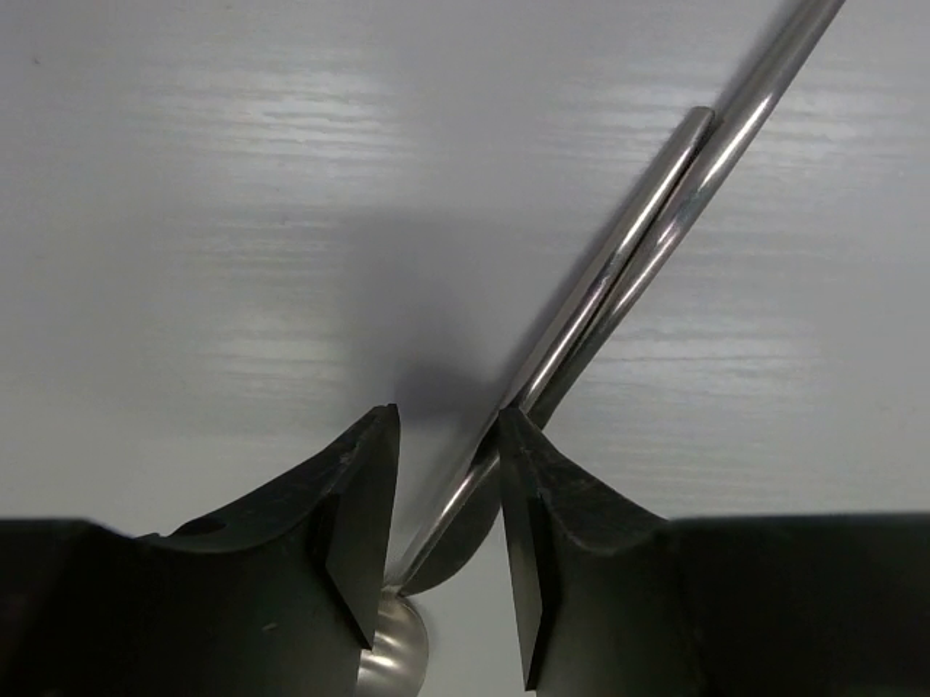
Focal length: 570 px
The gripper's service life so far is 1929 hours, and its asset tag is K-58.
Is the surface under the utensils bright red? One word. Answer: No
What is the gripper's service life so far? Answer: 1929 hours
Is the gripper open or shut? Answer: Open
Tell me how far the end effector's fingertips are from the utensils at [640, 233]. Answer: Something like 6.7 cm.
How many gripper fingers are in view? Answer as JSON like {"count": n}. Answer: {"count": 2}
